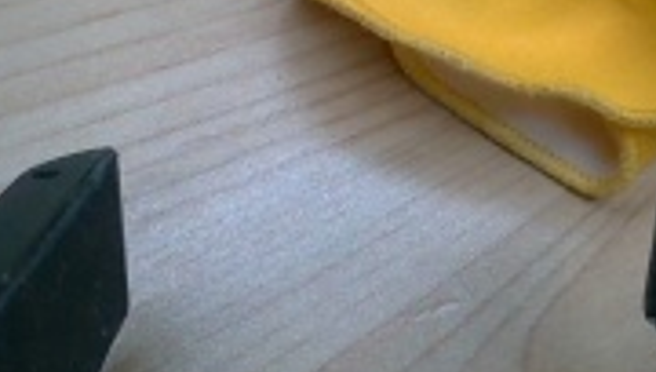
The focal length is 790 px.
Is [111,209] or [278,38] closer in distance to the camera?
[111,209]

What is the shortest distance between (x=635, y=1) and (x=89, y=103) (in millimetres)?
89

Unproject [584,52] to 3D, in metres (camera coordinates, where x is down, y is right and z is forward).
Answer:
(-0.021, 0.041, 0.125)

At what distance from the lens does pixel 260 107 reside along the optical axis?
12.9 centimetres

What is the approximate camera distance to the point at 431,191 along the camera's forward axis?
0.410 ft

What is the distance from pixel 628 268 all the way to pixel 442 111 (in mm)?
38

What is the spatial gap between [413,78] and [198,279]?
0.05 m

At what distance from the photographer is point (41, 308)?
7.1 cm

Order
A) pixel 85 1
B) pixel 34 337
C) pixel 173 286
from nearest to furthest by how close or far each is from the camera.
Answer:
pixel 34 337 → pixel 173 286 → pixel 85 1

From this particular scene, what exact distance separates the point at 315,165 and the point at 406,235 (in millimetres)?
18

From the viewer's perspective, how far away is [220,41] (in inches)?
5.26

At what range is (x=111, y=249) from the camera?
8.8cm

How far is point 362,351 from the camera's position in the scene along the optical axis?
112 mm

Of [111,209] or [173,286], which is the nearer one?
[111,209]

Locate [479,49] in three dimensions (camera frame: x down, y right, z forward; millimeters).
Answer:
(-21, 23, 120)

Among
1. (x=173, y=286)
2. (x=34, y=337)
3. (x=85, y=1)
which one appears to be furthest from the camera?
(x=85, y=1)

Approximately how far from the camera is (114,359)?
0.353ft

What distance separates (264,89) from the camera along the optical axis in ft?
0.43

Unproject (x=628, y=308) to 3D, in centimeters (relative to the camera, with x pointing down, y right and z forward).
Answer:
(1.8, 4.5, 12.0)

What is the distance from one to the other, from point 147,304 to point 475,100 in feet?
0.20

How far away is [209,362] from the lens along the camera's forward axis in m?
0.11
